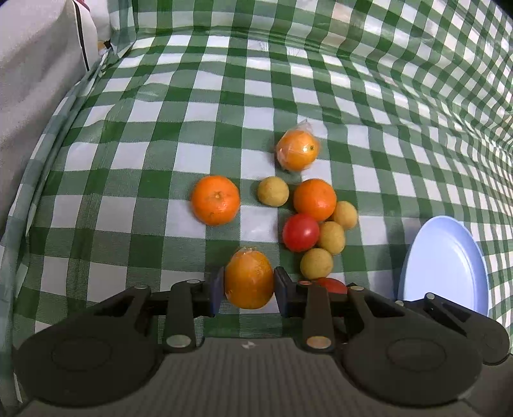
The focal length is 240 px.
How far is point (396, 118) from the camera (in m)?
0.298
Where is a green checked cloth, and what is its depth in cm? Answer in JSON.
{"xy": [403, 90], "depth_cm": 32.9}
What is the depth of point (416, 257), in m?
0.209
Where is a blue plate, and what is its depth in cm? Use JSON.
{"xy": [444, 262], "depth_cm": 21.6}
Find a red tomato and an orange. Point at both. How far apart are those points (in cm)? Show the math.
Red tomato: pixel (300, 232), depth ≈ 18.3 cm
Orange: pixel (214, 199), depth ≈ 17.2 cm
Offset across the image ≈ 7.0 cm
Depth offset = 18.3 - 17.2 = 1.1 cm
Distance = √(offset across the image² + depth offset²) = √(7.0² + 1.1²) = 7.1 cm
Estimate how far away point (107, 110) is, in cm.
21.3
